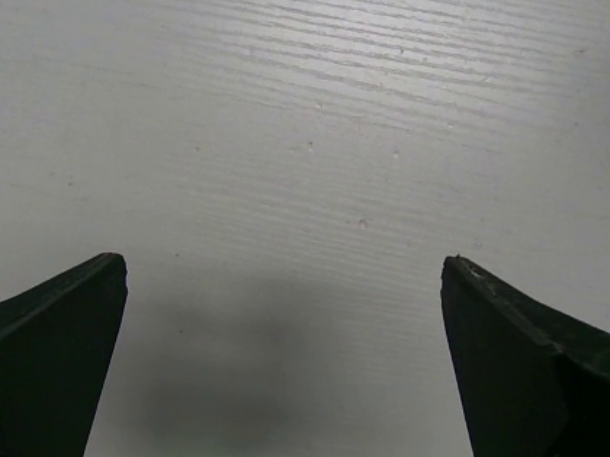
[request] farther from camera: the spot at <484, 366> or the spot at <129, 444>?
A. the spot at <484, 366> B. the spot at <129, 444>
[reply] B
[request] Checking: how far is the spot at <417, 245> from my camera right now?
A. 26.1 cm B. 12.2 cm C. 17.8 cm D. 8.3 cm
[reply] A
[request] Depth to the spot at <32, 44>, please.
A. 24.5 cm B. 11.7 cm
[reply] A
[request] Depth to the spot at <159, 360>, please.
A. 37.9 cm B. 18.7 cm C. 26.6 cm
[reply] C
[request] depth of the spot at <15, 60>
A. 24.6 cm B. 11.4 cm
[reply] A
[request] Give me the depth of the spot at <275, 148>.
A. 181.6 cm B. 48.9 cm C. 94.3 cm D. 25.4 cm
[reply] D
